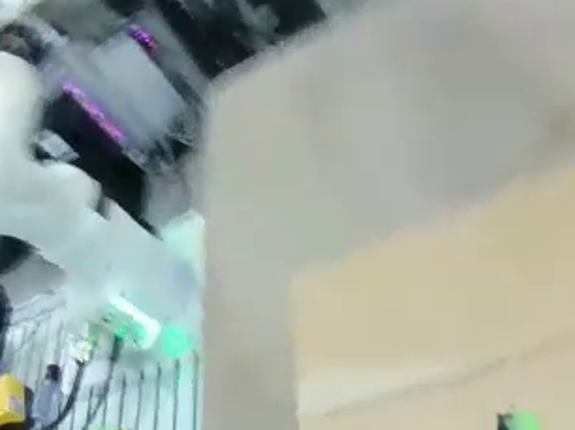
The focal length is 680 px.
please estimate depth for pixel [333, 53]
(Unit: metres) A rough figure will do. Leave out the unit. 0.83
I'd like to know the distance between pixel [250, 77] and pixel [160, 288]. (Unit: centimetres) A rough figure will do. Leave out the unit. 30
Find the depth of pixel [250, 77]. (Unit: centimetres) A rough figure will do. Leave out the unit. 90
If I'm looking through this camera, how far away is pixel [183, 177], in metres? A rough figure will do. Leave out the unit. 2.37
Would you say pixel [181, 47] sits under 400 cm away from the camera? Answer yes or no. Yes.
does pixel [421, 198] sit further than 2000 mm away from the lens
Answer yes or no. No.
